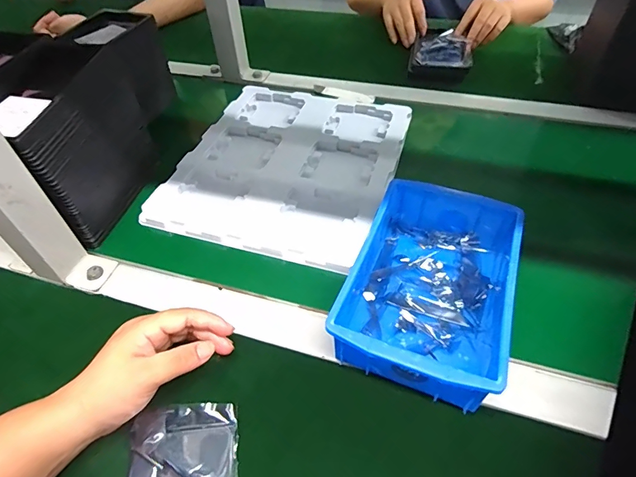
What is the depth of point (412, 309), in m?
0.340
